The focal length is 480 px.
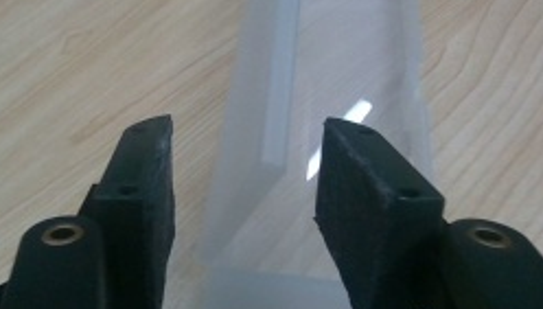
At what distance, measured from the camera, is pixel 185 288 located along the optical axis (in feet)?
0.569

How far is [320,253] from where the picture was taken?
0.586ft

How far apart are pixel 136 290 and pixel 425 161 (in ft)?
0.479

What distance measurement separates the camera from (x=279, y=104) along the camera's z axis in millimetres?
112

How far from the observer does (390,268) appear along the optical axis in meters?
0.081

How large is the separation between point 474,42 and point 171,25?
0.147m

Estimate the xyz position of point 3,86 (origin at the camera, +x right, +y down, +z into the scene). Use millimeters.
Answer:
(-141, -36, 233)

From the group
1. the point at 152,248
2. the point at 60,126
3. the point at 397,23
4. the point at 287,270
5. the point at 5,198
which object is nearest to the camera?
the point at 152,248

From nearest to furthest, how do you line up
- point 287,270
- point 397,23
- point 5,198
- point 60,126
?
point 287,270 < point 5,198 < point 60,126 < point 397,23

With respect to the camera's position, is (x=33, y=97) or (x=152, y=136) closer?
(x=152, y=136)

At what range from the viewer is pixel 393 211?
3.06 inches

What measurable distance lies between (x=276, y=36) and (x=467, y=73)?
12.8 centimetres

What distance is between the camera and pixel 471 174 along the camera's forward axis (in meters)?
0.193

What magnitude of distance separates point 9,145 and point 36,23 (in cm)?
8.7

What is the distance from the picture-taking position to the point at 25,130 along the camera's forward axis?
0.217m

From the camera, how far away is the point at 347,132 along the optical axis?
0.101 meters

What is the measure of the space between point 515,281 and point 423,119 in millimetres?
148

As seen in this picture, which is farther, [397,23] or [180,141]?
[397,23]

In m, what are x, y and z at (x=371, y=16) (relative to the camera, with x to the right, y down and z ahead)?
(0.048, -0.068, 0.242)

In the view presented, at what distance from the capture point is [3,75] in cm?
23.7

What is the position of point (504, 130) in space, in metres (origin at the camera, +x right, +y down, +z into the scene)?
(0.091, -0.010, 0.203)

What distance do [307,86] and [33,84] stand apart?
0.140 meters

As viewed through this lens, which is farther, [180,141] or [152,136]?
[180,141]
